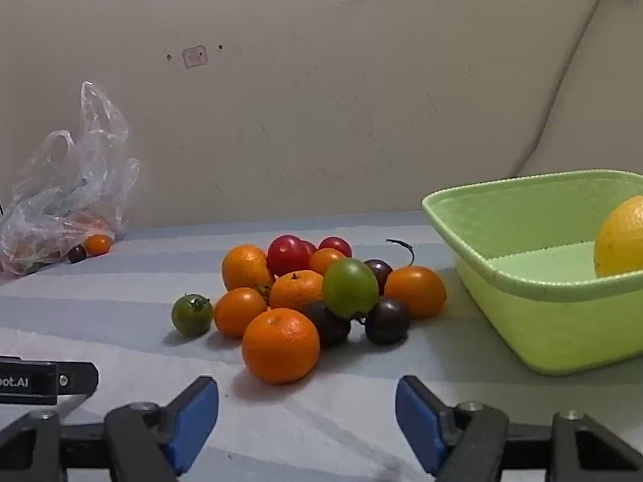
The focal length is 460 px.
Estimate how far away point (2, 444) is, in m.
0.069
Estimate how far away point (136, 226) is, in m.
0.637
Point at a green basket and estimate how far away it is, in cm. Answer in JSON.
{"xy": [518, 239], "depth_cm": 29.3}
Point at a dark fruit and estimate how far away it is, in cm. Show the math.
Position in the image: (334, 330)
Endpoints: (317, 301), (341, 343)
Size in pixels = √((341 - 317)² + (343 - 301)²) = 48 px
Actual size ≈ 2.6 cm
Distance = focal length · actual size / size in pixels = 460 · 2.6 / 48 = 24.9 cm
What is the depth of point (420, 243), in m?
0.366
